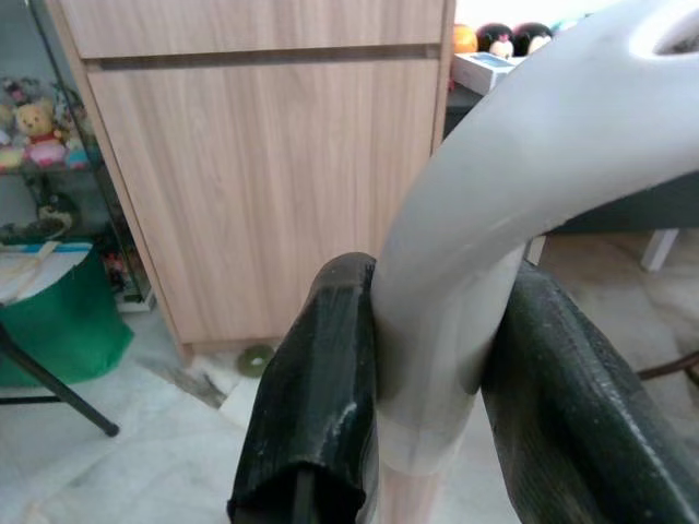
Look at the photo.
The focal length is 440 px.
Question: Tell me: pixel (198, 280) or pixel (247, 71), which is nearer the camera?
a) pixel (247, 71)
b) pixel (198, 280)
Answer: a

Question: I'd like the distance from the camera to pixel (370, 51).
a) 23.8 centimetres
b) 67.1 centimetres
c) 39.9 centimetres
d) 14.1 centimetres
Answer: b

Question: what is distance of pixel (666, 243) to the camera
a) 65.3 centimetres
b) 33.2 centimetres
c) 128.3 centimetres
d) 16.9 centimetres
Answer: c

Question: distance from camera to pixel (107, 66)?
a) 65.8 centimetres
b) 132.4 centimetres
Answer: a

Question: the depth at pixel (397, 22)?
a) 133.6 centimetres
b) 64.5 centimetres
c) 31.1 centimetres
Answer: b

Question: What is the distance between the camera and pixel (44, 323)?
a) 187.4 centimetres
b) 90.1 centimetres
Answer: b

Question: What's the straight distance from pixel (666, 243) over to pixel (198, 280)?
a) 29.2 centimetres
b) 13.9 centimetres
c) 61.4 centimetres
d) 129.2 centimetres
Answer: d

